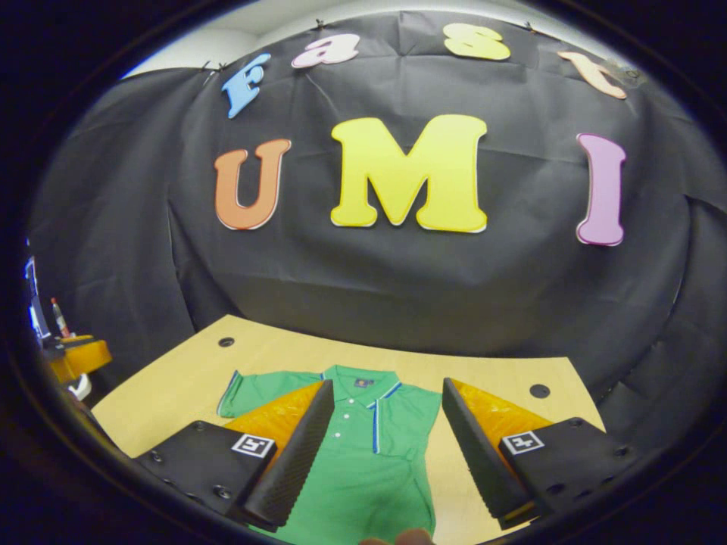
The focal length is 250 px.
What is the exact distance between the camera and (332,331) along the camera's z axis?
68.2cm

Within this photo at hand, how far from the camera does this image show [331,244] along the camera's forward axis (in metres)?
0.59

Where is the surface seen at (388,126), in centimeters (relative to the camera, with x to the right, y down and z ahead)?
(5.0, -38.6, 46.6)

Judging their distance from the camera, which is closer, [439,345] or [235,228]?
[439,345]

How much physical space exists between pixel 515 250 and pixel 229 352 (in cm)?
79.7

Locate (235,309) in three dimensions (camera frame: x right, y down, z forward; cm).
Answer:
(-46.6, 15.0, 78.7)

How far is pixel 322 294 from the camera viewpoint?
638 mm

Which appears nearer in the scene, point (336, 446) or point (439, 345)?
point (336, 446)

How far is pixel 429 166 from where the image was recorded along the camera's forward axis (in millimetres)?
466

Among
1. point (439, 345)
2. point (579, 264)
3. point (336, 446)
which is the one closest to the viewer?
point (336, 446)

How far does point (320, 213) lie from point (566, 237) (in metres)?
0.58

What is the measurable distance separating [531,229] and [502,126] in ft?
0.91

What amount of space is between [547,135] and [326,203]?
22.31 inches

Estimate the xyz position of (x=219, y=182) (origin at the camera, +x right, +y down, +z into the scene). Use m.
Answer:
(-0.479, -0.338, 0.647)

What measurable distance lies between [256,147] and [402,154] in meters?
0.44

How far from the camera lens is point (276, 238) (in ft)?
2.07

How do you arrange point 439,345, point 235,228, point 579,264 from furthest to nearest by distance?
point 235,228
point 439,345
point 579,264

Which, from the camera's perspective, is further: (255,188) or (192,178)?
(192,178)

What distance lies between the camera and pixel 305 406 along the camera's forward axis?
0.11m

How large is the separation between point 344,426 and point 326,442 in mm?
54

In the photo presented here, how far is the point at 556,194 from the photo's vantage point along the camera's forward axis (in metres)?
0.38

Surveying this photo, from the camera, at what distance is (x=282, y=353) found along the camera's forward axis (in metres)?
0.61

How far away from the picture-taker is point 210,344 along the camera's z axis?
2.030 ft
